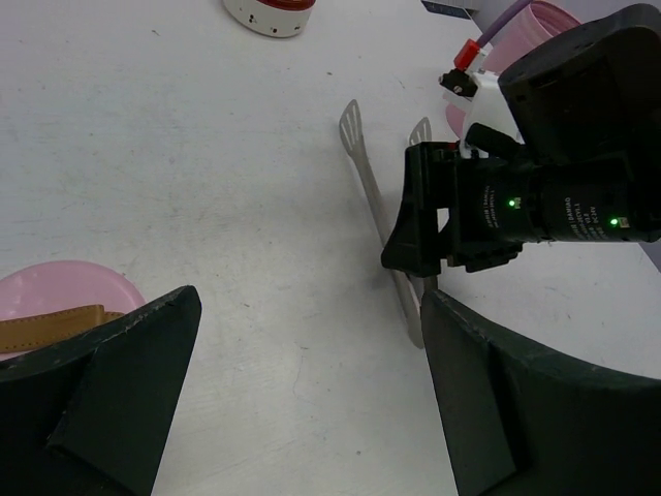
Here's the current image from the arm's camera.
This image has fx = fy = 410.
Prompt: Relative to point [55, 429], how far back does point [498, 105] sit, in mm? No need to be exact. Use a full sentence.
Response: The distance from the camera to point [498, 105] exceeds that to point [55, 429] by 222 millimetres.

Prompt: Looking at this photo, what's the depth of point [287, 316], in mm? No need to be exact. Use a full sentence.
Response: The estimated depth of point [287, 316] from the camera is 334 millimetres.

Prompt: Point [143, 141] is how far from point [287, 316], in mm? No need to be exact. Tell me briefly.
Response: The distance separating point [287, 316] and point [143, 141] is roughly 207 millimetres.

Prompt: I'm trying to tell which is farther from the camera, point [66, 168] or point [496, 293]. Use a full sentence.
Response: Depth comparison of point [66, 168] and point [496, 293]: the farther is point [496, 293].

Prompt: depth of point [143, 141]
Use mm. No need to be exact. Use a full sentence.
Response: From where the picture was taken, point [143, 141] is about 367 millimetres away.

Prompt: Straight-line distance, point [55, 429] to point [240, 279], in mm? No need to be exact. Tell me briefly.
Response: Going straight from point [55, 429] to point [240, 279] covers 263 millimetres.

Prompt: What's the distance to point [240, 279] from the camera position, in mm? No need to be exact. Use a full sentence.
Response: The estimated depth of point [240, 279] from the camera is 335 millimetres.

